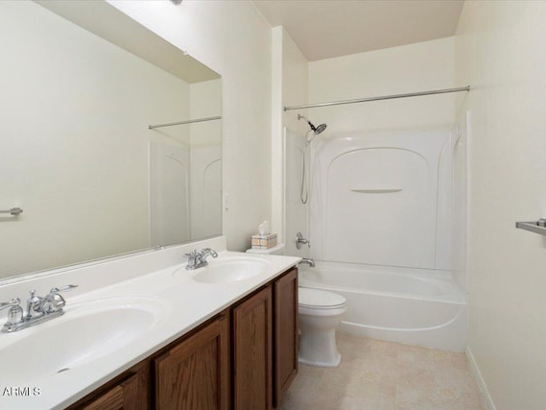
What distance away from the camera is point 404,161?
117 inches

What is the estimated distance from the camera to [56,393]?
0.52 m

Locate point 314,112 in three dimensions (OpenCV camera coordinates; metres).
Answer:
(0.50, -1.11, 3.36)

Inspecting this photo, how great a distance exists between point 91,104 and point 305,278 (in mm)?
2457

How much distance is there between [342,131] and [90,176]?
2722 mm

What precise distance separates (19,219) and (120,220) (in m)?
0.35

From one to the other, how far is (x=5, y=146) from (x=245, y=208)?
1460mm

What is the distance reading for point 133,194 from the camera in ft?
4.23

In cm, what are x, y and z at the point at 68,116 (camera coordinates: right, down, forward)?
(-75, -32, 104)

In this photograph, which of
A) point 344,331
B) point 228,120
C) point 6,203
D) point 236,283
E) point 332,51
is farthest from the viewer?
point 332,51

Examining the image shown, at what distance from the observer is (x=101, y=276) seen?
110 cm

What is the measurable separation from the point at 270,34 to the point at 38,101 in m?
2.18

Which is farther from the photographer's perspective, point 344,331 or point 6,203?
point 344,331

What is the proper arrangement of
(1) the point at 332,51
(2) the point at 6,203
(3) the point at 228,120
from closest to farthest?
(2) the point at 6,203 < (3) the point at 228,120 < (1) the point at 332,51

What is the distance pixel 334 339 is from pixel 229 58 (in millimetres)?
2178

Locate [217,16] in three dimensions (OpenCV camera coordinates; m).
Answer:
(-0.37, -1.25, 1.87)

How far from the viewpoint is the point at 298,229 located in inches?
120

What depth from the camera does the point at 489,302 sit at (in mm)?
1531

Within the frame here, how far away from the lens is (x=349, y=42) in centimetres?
291

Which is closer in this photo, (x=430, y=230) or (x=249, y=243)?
(x=249, y=243)

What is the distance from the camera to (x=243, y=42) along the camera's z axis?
216 centimetres

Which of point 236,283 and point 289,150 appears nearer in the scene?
point 236,283

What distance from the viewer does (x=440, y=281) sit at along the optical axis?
2656 mm
